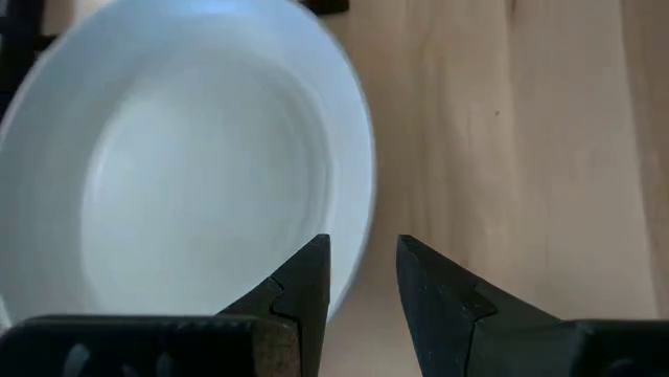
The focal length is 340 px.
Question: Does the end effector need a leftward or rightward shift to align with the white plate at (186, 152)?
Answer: Left.

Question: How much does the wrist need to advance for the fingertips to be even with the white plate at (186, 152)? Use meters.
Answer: 0.074 m.

